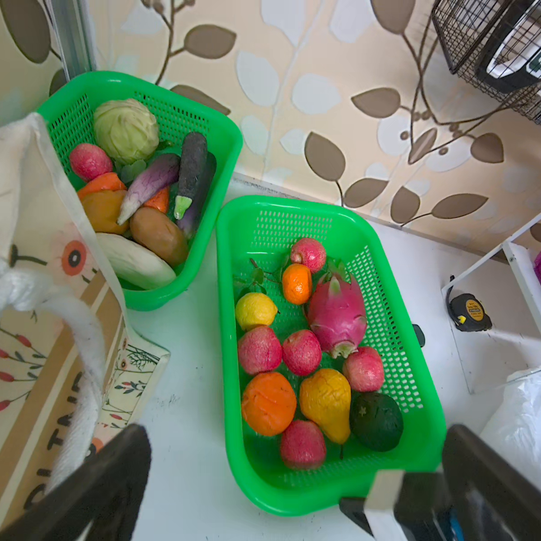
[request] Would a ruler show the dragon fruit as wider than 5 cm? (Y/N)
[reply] Y
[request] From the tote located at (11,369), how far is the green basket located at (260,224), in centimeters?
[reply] About 33.3 cm
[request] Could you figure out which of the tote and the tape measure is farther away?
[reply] The tape measure
